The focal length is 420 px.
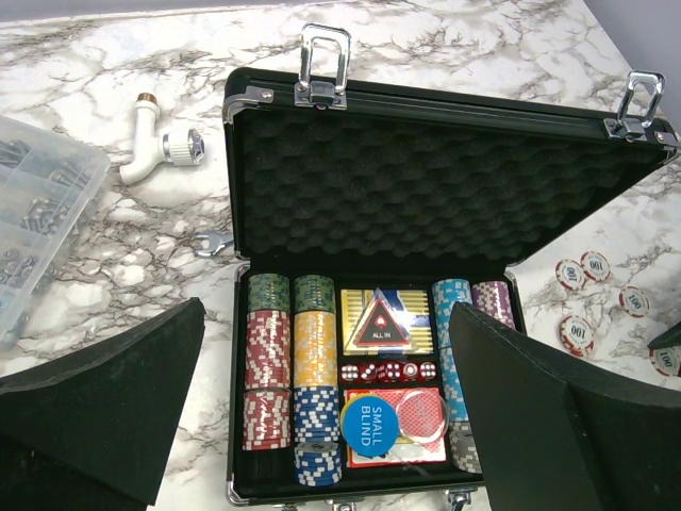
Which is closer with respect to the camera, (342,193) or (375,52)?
(342,193)

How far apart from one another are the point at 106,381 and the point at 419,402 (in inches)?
13.33

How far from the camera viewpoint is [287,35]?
56.7 cm

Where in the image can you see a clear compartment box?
(38,229)

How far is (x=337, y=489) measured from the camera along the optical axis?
34.1 centimetres

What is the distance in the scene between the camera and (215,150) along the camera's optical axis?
47.9 centimetres

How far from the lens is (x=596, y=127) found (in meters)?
0.260

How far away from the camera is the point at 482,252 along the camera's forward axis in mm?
433

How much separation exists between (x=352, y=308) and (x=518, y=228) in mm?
174

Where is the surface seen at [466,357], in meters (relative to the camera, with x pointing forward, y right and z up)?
(0.132, 0.039, -0.031)

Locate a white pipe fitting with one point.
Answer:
[160,154]

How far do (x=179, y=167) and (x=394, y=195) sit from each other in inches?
10.46

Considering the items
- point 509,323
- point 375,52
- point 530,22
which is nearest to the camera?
point 509,323

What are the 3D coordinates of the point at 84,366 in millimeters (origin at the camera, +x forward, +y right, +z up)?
(88, -55, -23)

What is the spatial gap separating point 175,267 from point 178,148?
126 millimetres

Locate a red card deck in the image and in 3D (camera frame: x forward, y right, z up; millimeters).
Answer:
(410, 452), at (371, 60, -172)

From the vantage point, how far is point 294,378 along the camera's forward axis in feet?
1.218

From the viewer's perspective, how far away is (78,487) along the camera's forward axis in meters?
0.081

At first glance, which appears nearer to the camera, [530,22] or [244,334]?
[244,334]

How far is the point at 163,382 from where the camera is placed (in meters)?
0.118
